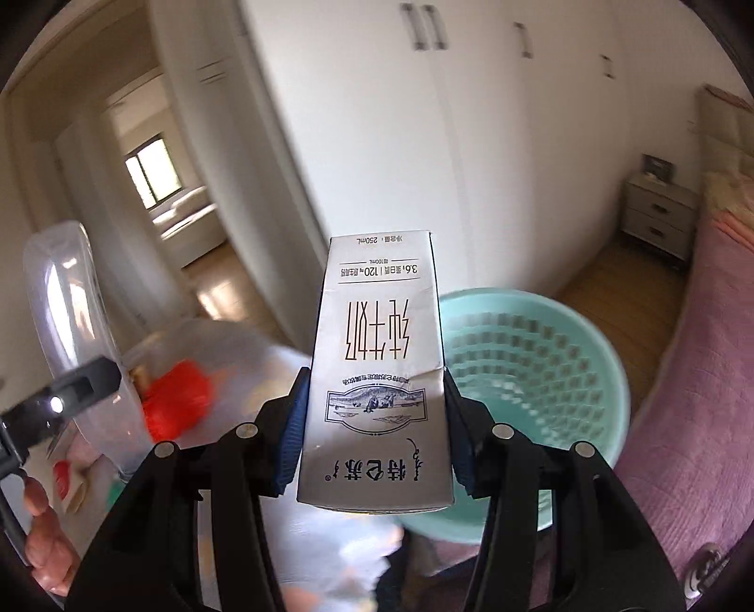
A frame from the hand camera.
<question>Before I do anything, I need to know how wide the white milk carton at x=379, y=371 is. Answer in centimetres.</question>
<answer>4.9cm</answer>
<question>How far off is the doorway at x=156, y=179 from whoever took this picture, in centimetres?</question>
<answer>335.5cm</answer>
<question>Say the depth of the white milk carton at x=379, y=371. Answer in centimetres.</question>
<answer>10.5cm</answer>
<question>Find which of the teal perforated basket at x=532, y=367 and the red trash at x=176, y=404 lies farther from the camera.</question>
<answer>the teal perforated basket</answer>
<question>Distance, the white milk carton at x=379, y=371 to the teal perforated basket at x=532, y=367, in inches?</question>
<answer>11.6in</answer>
